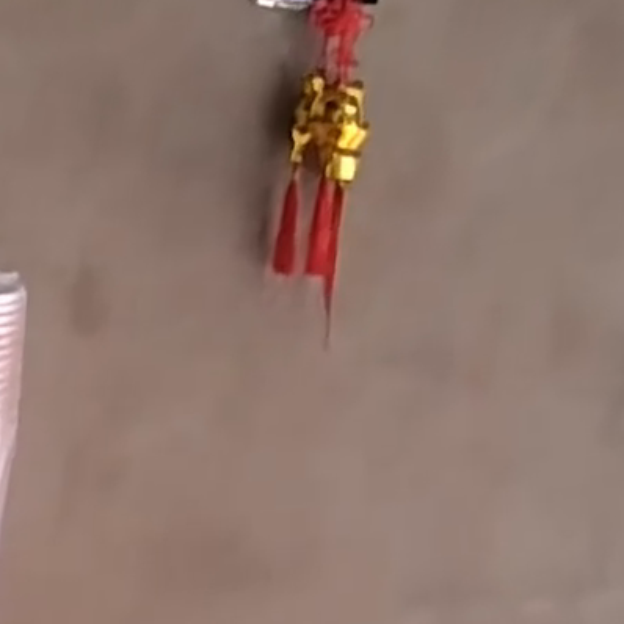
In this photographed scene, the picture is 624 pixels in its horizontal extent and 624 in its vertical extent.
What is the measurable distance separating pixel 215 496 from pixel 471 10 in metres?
0.52

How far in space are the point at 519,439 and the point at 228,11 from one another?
54.0 cm

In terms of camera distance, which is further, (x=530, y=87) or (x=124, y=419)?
(x=530, y=87)

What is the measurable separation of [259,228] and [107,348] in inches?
6.82

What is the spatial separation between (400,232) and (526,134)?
163mm

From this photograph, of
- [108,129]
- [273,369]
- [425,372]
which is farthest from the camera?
[425,372]

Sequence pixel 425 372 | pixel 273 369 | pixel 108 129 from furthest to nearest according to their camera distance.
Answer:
pixel 425 372
pixel 273 369
pixel 108 129

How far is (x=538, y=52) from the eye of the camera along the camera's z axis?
1.09m

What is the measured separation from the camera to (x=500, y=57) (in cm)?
107.5

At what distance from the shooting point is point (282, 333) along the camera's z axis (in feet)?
3.29

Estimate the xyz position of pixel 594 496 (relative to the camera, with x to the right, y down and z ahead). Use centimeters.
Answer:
(31.3, 20.3, 127.4)

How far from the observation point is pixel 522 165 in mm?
1108

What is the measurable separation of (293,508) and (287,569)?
6.1 centimetres

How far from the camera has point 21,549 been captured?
923mm

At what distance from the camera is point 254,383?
3.279ft

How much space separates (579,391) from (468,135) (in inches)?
13.00

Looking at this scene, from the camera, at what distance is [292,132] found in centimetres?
97.5

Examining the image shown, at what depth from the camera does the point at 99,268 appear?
0.91m

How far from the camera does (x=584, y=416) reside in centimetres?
124.3

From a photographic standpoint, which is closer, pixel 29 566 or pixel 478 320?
pixel 29 566

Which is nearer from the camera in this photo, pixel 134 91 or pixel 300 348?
pixel 134 91

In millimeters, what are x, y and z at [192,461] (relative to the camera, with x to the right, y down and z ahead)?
(-106, 131, 977)

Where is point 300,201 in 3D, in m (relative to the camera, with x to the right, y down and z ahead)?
(-0.011, -0.098, 0.983)
